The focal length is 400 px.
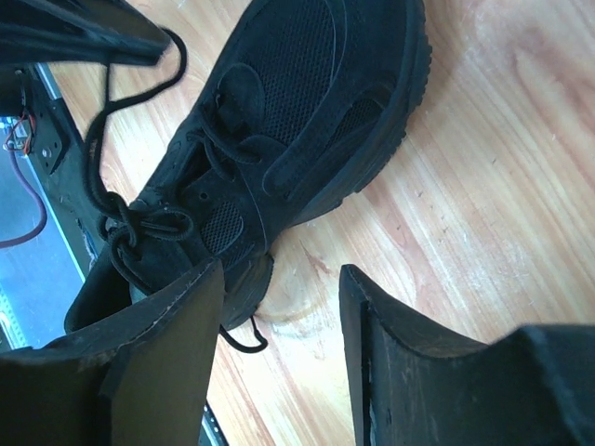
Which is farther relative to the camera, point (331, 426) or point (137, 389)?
point (331, 426)

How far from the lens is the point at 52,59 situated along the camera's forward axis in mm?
160

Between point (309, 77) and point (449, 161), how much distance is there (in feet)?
0.277

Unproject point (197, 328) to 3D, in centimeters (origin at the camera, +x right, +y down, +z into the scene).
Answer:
(-2.7, 2.9, 10.8)

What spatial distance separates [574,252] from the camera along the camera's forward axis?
0.568 feet

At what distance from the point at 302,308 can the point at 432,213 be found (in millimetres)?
117

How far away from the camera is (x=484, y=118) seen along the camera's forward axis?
0.182m

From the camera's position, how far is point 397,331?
0.079 metres

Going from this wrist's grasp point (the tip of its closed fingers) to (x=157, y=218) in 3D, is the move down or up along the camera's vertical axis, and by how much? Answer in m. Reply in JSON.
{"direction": "up", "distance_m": 0.019}

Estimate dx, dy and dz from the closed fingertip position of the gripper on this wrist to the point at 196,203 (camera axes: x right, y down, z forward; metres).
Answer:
(-0.040, -0.026, 0.035)

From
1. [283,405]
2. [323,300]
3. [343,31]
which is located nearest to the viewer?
[343,31]

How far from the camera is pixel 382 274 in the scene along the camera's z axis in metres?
0.234

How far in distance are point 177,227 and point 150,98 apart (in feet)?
0.615

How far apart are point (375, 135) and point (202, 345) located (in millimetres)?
121

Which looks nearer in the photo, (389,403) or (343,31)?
(389,403)

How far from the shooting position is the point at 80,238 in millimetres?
462

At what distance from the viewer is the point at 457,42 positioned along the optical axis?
181mm

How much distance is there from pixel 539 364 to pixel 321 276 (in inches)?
9.11

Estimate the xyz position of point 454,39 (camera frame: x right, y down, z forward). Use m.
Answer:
(0.072, -0.084, 0.182)

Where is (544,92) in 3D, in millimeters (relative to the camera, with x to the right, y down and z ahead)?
(103, -55, 166)

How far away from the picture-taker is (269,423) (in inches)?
13.15

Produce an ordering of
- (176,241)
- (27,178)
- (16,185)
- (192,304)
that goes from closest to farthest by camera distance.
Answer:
(192,304) < (176,241) < (27,178) < (16,185)

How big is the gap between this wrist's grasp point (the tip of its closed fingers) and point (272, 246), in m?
0.134

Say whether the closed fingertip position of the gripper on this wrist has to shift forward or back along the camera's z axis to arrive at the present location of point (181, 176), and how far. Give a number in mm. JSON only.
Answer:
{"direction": "forward", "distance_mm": 39}

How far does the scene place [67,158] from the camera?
43.6 cm

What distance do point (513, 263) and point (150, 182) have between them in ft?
0.620

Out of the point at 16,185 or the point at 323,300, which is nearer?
the point at 323,300
